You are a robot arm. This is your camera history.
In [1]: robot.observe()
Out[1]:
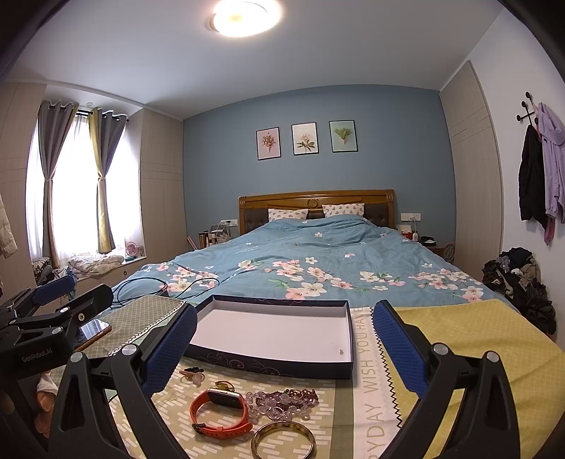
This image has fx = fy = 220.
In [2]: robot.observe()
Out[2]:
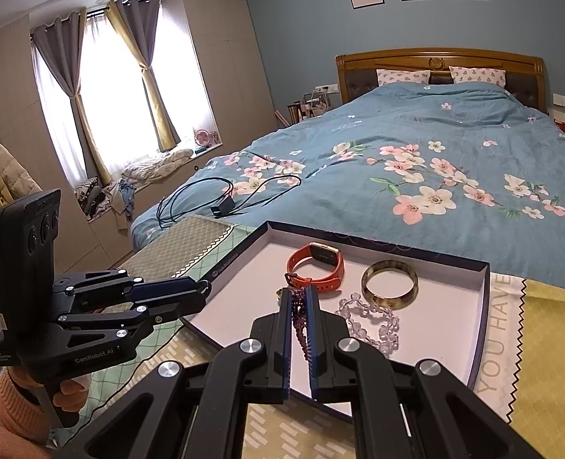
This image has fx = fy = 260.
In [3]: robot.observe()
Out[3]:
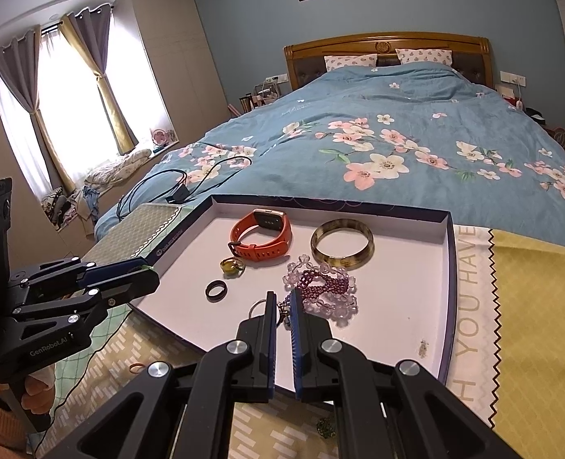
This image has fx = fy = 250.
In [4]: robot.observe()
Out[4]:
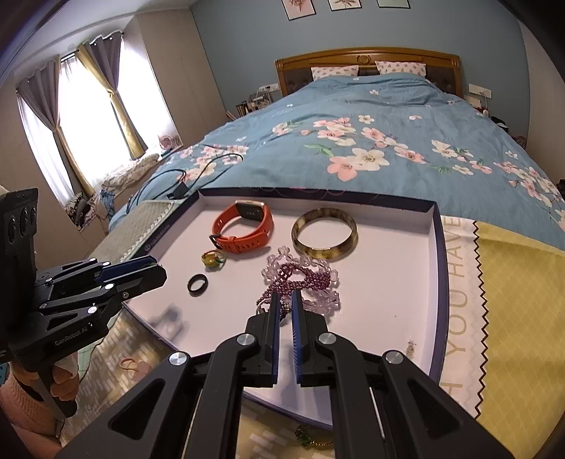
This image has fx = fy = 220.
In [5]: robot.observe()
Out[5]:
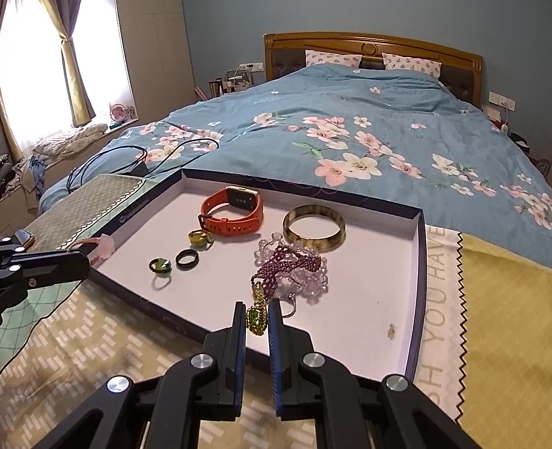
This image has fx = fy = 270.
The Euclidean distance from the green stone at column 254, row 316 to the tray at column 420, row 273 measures 0.5 feet.
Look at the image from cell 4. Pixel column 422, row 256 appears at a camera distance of 0.5 feet.
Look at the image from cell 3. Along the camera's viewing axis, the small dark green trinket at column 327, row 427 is 0.4 feet out.
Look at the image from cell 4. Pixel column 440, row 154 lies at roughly 1.5 feet from the camera.
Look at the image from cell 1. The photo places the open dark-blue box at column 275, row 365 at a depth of 0.8 feet.
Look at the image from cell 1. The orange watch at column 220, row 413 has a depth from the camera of 0.6 feet.
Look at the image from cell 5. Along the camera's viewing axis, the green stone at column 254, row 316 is 0.4 feet out.
